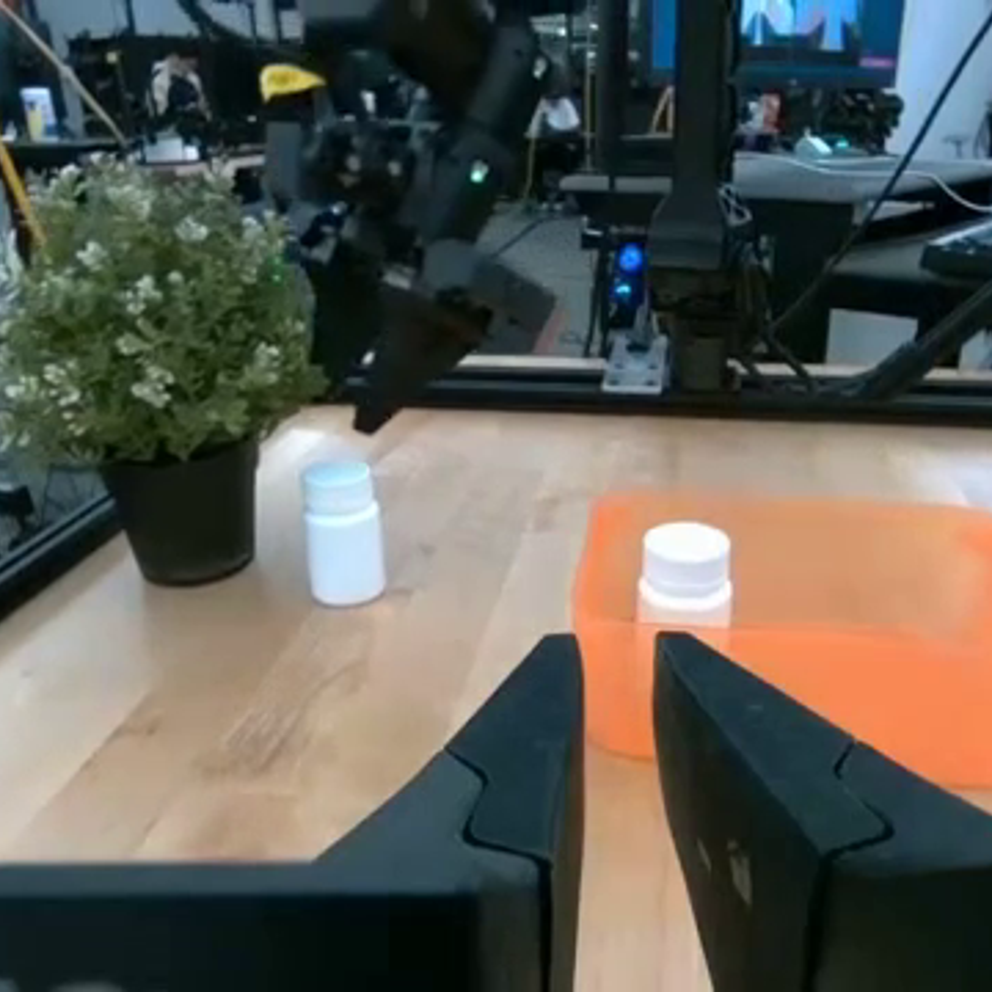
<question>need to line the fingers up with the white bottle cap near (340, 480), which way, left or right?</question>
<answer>Left.</answer>
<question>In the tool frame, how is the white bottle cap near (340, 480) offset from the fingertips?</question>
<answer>Left: 10.5 centimeters, down: 8.4 centimeters, forward: 32.4 centimeters.</answer>
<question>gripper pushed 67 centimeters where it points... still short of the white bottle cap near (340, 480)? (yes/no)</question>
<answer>No.</answer>
